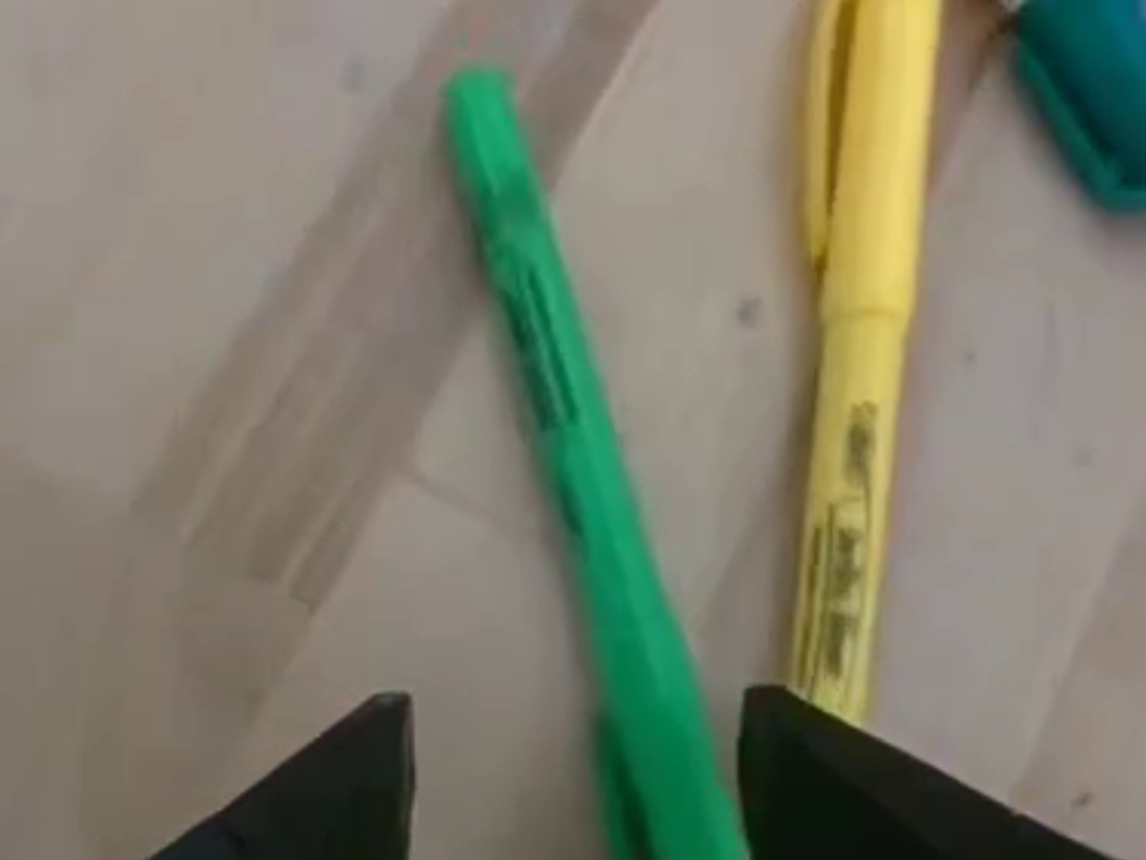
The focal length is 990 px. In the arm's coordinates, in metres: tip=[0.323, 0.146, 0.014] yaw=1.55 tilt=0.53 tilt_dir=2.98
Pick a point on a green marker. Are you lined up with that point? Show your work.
Green marker: pixel (597, 600)
Going straight down, the gripper lands at: (539, 724)
Offset right in the image: about 0.006 m
Offset up in the image: about 0.015 m
Image right, in the arm's axes = (cos(yaw), sin(yaw)) = (cos(1.55), sin(1.55)) = (0.021, 1.000)
Image up, in the arm's axes = (-sin(yaw), cos(yaw)) = (-1.000, 0.021)
Move = offset right * image right + offset up * image up = 0.006 * (0.021, 1.000) + 0.015 * (-1.000, 0.021) = (-0.015, 0.006) m
Goal = tip + move = (0.323, 0.146) + (-0.015, 0.006) = (0.308, 0.152) m
Distance to move = sqrt((-0.015)^2 + 0.006^2) = 0.016 m
Lined up (within 0.02 m)? 0.016 < 0.02, so yes
